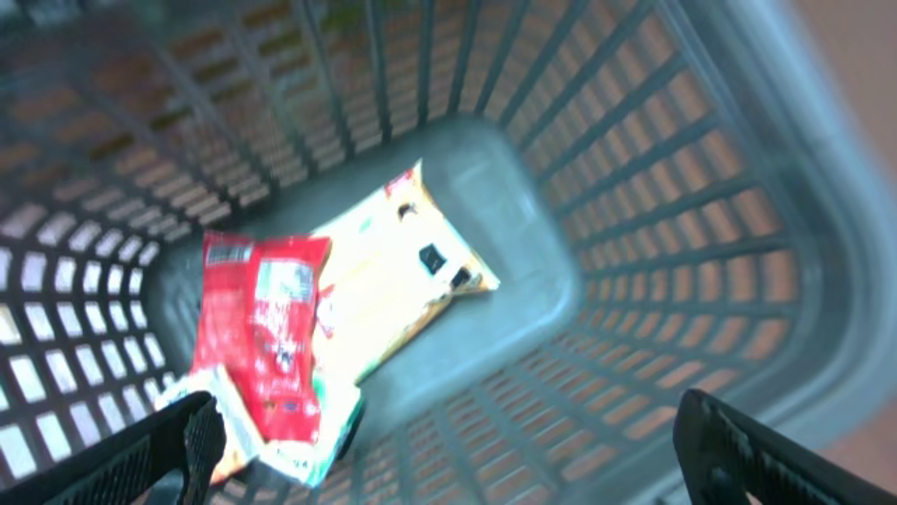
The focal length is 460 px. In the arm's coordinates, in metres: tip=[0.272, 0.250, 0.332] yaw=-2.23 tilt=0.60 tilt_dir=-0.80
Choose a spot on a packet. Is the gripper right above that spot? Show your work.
Packet: at (402, 264)
Going straight down, the gripper lands at: (413, 340)
Offset right in the picture ≈ -0.011 m
Offset up in the picture ≈ 0.063 m
Picture right, in the arm's axes = (cos(yaw), sin(yaw)) = (cos(-2.23), sin(-2.23)) = (-0.612, -0.790)
Picture up, in the arm's axes = (-sin(yaw), cos(yaw)) = (0.790, -0.612)
Move = offset right * picture right + offset up * picture up = -0.011 * (-0.612, -0.790) + 0.063 * (0.790, -0.612) = (0.057, -0.030) m
Goal = tip + move = (0.272, 0.250) + (0.057, -0.030) = (0.329, 0.220) m
Distance to move = sqrt(0.057^2 + (-0.030)^2) = 0.064 m
Lined up (within 0.02 m)? 0.064 >= 0.02, so no
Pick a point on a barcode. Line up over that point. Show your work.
Barcode: at (222, 253)
Going straight down, the gripper lands at: (413, 340)
Offset right in the picture ≈ -0.159 m
Offset up in the picture ≈ 0.070 m
Picture right, in the arm's axes = (cos(yaw), sin(yaw)) = (cos(-2.23), sin(-2.23)) = (-0.612, -0.790)
Picture up, in the arm's axes = (-sin(yaw), cos(yaw)) = (0.790, -0.612)
Move = offset right * picture right + offset up * picture up = -0.159 * (-0.612, -0.790) + 0.070 * (0.790, -0.612) = (0.153, 0.083) m
Goal = tip + move = (0.272, 0.250) + (0.153, 0.083) = (0.425, 0.333) m
Distance to move = sqrt(0.153^2 + 0.083^2) = 0.174 m
Lined up to begin with (within 0.02 m)? 0.174 >= 0.02, so no
